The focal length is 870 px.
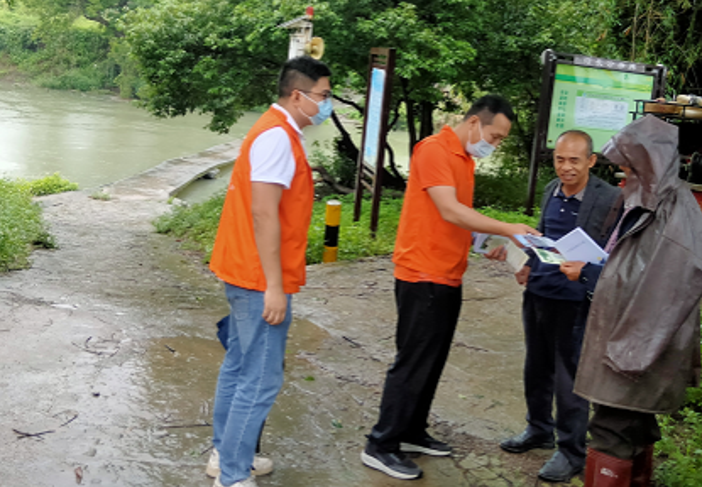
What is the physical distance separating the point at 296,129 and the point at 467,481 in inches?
79.5

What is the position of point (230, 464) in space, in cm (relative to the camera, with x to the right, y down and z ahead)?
(-52, 95, 382)

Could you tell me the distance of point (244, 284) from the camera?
362cm

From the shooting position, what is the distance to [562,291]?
4.40m

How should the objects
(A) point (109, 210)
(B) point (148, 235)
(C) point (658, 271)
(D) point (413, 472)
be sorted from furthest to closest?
(A) point (109, 210) > (B) point (148, 235) > (D) point (413, 472) > (C) point (658, 271)

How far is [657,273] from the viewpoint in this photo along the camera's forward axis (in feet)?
11.2

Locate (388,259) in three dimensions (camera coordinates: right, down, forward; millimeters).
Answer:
(428, 182, 10025)

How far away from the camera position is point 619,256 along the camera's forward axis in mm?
3593

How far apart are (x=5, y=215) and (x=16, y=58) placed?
51.8m

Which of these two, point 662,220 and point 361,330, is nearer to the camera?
point 662,220

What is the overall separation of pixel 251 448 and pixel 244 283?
0.75 meters

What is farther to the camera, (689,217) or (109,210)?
(109,210)

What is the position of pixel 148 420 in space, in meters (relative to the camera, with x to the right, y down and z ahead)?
(-1.10, 0.96, 4.82)

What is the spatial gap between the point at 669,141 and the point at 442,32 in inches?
373

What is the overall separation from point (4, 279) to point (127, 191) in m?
10.8

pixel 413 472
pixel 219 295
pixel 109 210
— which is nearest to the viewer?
pixel 413 472

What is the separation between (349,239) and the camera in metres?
10.8

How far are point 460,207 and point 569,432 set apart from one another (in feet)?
4.42

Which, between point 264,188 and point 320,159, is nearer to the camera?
point 264,188

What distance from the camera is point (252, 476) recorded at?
4.04m

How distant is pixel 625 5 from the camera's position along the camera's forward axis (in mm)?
16363

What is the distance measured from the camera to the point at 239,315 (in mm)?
3705

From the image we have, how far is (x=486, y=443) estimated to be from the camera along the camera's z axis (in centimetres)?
496
